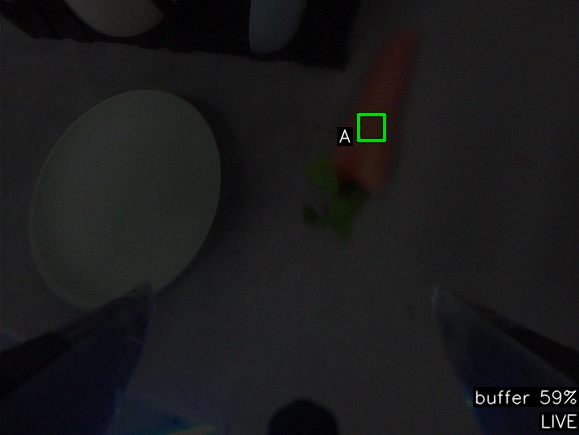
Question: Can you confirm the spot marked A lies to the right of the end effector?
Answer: Yes.

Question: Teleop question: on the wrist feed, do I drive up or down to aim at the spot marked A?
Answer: Up.

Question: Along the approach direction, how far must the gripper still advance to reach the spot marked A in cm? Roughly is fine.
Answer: 19 centimeters.

